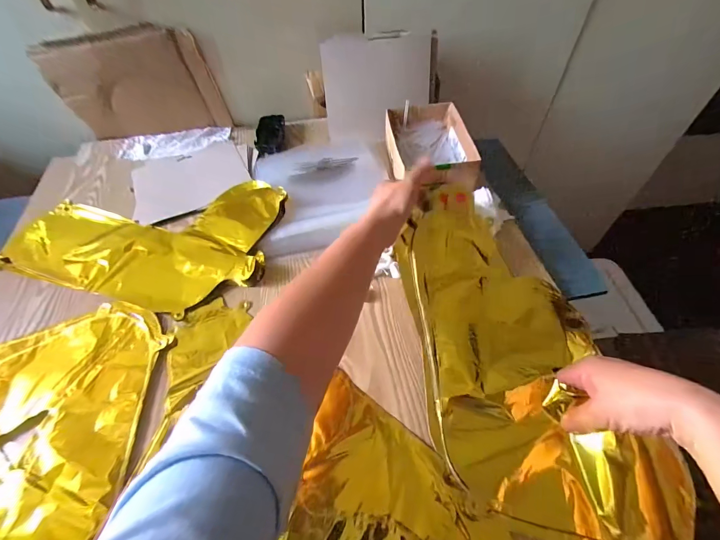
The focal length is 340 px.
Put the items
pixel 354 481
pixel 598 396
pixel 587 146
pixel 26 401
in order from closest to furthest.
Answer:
pixel 598 396 → pixel 354 481 → pixel 26 401 → pixel 587 146

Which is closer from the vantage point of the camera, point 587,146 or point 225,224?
point 225,224

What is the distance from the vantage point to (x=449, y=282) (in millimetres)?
453

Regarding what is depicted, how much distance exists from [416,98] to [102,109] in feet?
2.059

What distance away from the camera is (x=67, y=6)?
57.2 cm

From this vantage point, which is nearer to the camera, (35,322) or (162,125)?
(35,322)

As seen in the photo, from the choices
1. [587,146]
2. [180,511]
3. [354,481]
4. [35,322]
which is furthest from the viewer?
[587,146]

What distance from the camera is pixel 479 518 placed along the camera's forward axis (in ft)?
1.018

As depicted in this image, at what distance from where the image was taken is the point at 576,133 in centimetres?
96.1

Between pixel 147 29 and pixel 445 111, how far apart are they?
563mm

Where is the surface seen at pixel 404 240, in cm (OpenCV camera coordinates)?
(6.1, -4.2, 47.1)

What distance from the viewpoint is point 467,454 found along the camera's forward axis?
1.112 feet

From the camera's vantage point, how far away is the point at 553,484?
0.319 m

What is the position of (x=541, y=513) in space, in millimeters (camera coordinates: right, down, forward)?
(166, 223, 310)

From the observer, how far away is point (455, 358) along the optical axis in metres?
0.395

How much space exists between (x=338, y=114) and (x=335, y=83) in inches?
2.18

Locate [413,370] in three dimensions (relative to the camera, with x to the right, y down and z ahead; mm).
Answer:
(63, 118, 397)

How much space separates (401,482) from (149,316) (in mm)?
371

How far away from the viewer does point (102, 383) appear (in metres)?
0.396

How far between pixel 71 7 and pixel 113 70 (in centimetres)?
9.8

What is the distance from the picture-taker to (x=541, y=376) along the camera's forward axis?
14.27 inches

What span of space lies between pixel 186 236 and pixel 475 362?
18.08 inches

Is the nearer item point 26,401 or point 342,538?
point 342,538
